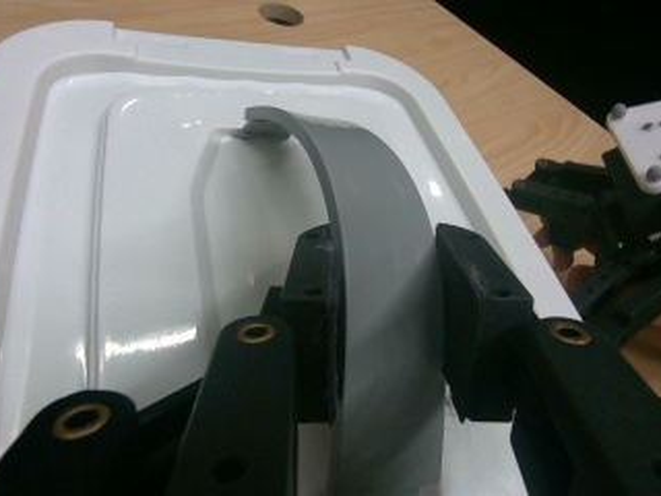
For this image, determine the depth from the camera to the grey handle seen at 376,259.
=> 89mm.
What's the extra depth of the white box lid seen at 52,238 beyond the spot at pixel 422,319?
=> 41mm.
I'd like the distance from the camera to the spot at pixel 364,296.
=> 84mm.
